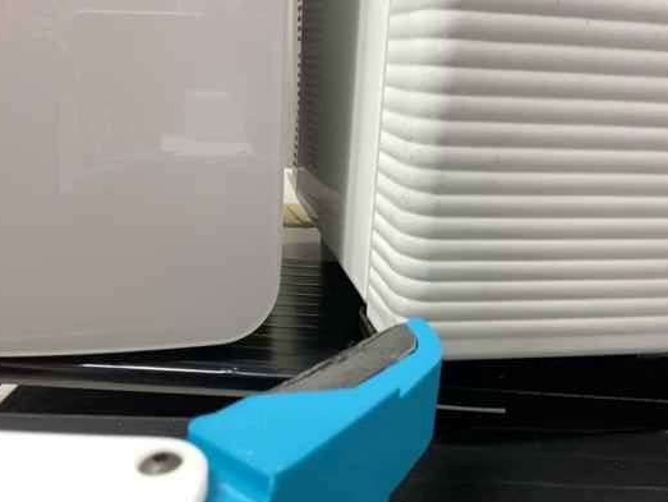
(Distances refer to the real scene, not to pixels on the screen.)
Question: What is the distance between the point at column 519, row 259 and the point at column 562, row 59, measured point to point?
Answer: Around 0.061 meters.

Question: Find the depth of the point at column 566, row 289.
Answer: Estimated at 0.190 meters.

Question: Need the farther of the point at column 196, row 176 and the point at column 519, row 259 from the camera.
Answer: The point at column 196, row 176 is the farther one.

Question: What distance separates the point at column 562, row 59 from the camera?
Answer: Roughly 0.166 meters.

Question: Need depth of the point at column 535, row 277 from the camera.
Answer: About 0.190 meters.

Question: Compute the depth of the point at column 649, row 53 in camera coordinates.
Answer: 0.166 meters, roughly.

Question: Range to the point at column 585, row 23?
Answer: Roughly 0.163 meters from the viewpoint.

